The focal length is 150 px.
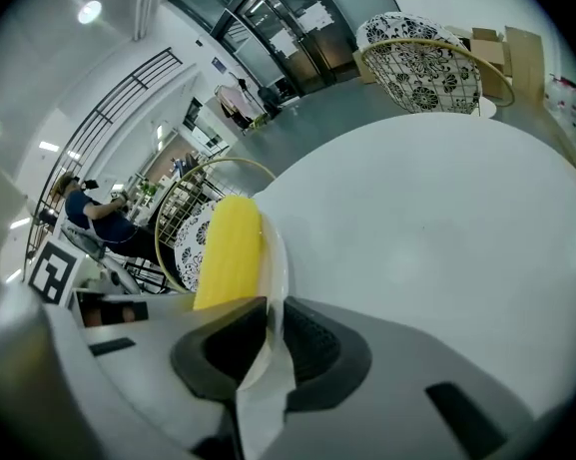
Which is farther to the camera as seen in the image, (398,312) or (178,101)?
(178,101)

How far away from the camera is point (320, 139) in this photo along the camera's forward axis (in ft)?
5.344

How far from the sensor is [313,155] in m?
0.194

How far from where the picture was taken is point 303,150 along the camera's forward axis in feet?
5.664

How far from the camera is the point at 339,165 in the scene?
0.162 m

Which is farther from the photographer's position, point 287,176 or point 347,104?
point 347,104

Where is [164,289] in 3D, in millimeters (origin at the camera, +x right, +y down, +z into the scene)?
(-1903, 950, 1821)

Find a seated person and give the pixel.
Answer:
(92, 209)

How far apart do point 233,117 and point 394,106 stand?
12.244 feet

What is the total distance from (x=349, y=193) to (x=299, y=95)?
3.934 meters

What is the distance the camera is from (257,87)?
9.140 feet

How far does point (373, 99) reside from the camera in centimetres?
141.5

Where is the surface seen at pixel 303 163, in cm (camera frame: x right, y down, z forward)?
(2.3, -9.3, 19.8)

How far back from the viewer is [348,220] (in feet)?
0.418

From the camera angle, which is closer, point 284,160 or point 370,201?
point 370,201

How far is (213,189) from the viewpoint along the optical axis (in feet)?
6.577

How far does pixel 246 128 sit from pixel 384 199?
455.8cm

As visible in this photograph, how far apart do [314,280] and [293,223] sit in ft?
0.214
